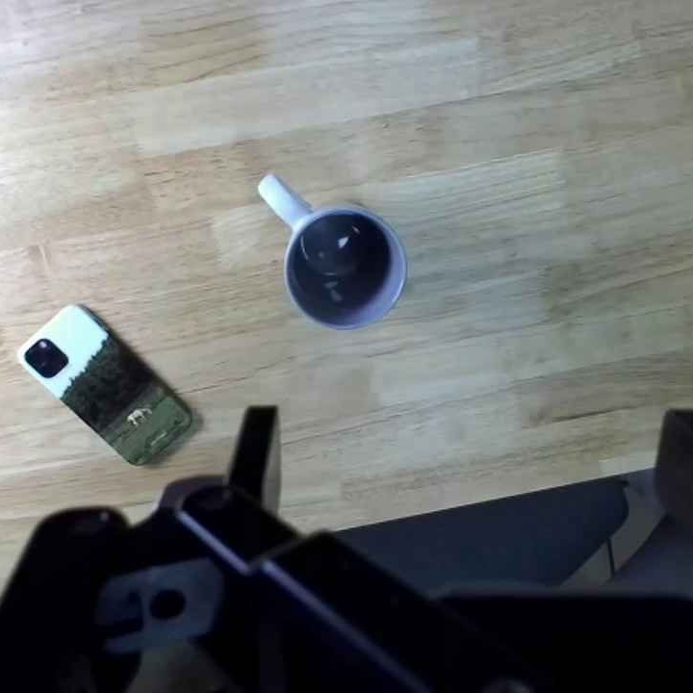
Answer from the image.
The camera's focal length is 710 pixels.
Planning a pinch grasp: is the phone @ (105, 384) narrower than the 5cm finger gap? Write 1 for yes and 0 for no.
0
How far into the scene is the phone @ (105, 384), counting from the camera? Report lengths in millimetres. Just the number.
619
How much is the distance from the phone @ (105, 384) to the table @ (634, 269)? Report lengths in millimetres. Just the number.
482
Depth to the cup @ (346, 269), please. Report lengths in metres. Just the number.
0.597
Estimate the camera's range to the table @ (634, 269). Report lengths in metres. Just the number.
0.635
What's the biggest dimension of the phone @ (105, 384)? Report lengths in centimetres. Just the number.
15.4
